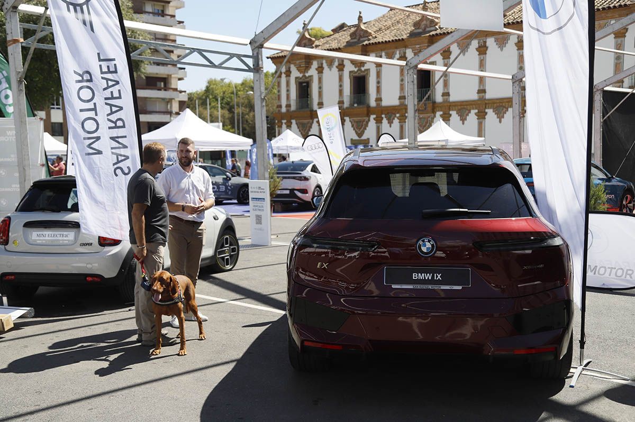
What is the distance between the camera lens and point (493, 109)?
155 feet

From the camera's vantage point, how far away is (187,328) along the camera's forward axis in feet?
21.6

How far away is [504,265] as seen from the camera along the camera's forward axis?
3.97 meters

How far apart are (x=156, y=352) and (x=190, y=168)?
7.05ft

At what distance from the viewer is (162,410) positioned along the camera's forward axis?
429 centimetres

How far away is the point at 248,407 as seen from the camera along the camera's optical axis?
430cm

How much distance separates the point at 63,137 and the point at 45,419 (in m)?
69.8

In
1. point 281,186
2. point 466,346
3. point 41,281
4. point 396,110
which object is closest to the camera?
point 466,346

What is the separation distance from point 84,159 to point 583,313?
4712 mm

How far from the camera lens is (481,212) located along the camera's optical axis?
13.8 feet

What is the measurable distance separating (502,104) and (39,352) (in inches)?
1763

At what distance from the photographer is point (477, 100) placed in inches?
1884

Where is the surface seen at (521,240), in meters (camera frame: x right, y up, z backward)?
(1.25, -0.18, -4.03)

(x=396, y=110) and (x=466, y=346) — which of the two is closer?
(x=466, y=346)

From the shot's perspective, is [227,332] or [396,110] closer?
[227,332]

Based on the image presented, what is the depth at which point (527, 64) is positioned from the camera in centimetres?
538

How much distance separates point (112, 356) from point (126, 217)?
148cm

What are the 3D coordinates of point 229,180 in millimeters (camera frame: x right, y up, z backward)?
(-3401, 1174, -25375)

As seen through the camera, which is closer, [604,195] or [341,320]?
[341,320]

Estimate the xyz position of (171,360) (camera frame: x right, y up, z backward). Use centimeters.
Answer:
(-122, -125, -547)

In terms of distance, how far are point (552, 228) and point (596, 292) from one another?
14.1 feet

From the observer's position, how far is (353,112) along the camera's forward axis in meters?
54.0

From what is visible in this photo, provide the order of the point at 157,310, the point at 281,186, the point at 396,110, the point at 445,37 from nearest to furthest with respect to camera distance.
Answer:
the point at 157,310 → the point at 445,37 → the point at 281,186 → the point at 396,110
